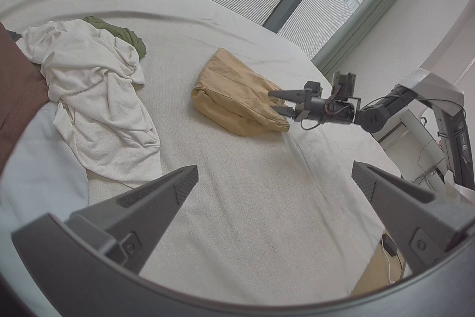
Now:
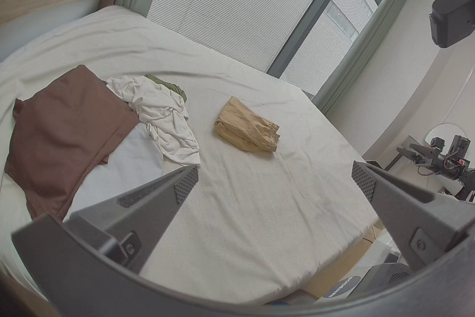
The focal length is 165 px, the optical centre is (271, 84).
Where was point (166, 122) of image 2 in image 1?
[93, 98]
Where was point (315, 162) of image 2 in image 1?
[332, 142]
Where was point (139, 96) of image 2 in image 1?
[51, 51]
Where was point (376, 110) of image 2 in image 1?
[378, 79]
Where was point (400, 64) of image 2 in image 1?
[409, 33]
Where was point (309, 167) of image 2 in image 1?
[327, 151]
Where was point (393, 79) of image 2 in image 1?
[400, 48]
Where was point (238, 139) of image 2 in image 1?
[231, 119]
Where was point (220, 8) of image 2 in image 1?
out of view
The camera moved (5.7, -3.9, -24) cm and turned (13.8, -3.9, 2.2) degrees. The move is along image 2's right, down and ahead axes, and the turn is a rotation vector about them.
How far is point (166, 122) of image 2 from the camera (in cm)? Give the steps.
Match in image 1: (93, 98)
Lens distortion: too large to triangulate
Depth by eye ~ 39.9 cm
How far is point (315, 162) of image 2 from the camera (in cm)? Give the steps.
Match in image 1: (332, 142)
Lens distortion: too large to triangulate
Depth by eye ~ 71.3 cm
